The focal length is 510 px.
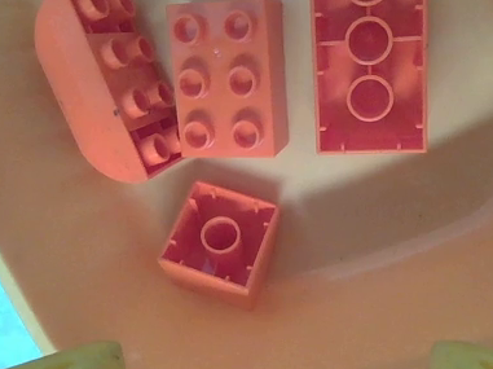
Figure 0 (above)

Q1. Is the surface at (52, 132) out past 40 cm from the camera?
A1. no

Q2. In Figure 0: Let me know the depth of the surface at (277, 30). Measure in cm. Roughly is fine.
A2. around 16 cm

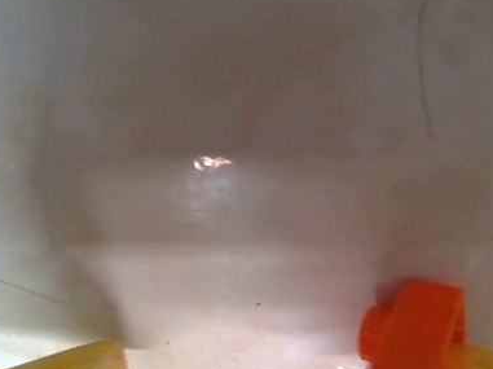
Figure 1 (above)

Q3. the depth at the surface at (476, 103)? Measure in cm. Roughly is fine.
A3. around 7 cm

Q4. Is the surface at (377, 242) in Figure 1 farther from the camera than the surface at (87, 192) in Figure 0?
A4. no

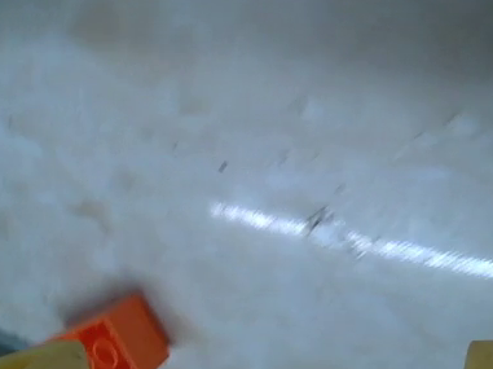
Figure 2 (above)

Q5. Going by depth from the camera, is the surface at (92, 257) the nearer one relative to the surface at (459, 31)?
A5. no

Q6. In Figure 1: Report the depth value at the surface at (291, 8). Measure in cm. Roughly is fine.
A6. around 6 cm

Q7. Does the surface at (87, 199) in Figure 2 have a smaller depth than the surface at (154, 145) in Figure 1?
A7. no

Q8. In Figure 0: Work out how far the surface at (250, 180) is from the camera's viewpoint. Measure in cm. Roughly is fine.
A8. around 18 cm

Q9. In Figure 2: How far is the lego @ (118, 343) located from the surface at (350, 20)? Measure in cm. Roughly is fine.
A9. around 16 cm

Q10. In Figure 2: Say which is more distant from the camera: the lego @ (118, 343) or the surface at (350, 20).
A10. the lego @ (118, 343)

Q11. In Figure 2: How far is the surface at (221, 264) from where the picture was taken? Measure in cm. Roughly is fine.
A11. around 20 cm

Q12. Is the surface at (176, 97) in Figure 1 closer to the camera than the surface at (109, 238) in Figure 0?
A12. yes

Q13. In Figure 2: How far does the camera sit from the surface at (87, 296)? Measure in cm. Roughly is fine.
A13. around 25 cm

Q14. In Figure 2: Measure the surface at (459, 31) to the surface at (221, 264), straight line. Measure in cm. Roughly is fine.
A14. around 12 cm

